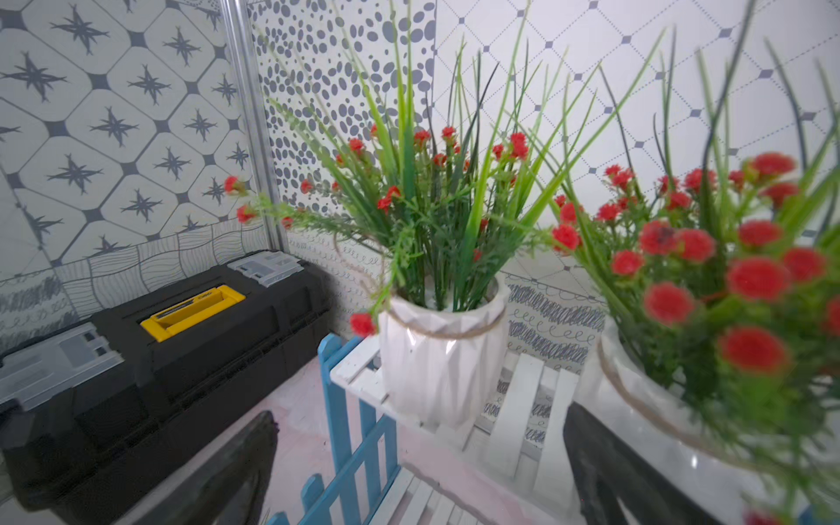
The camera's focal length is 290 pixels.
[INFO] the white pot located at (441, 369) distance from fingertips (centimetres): 8.9
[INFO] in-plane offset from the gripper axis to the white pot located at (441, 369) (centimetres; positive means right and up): 1.5, -5.1
